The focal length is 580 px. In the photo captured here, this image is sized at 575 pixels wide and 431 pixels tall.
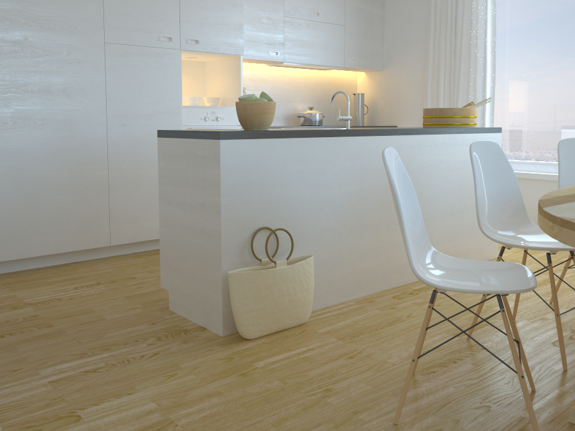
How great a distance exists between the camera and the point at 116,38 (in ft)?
13.2

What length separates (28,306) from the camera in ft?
10.4

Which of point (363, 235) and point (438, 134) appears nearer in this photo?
point (363, 235)

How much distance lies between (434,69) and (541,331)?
3453 millimetres

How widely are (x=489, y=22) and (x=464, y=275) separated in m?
3.81

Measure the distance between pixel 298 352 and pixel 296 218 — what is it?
69 cm

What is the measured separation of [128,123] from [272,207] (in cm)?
185

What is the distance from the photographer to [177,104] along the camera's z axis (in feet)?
14.4

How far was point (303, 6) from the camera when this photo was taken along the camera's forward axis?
5333 mm

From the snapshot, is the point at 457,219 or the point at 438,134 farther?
the point at 457,219

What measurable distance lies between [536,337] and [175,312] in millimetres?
1763

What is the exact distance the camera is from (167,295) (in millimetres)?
3353

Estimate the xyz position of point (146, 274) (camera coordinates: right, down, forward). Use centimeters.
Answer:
(-92, 38, 380)

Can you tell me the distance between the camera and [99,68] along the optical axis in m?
3.97

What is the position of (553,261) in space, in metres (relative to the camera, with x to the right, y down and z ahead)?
(1.89, 0.33, 4.11)

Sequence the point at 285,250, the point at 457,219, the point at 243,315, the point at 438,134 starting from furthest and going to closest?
the point at 457,219, the point at 438,134, the point at 285,250, the point at 243,315

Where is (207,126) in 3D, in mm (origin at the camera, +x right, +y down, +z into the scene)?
(-645, -721, 4623)

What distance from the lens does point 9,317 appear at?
2.99 m

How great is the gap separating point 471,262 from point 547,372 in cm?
59

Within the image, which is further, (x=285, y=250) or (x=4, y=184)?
(x=4, y=184)

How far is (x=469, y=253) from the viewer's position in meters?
3.98

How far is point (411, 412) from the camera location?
2.02 meters

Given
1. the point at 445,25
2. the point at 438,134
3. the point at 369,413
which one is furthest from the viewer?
the point at 445,25
